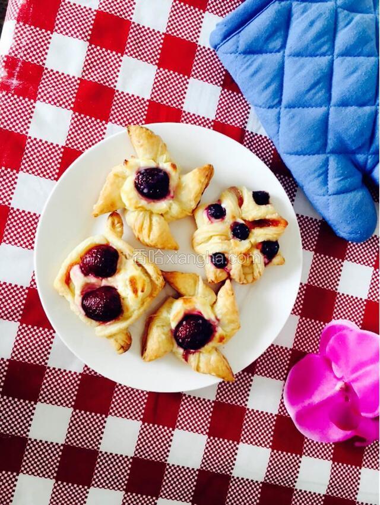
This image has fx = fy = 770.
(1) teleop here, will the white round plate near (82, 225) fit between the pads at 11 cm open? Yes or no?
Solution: no
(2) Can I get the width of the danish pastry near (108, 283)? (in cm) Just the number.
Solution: 8
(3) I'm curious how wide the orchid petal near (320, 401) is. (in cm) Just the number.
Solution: 5
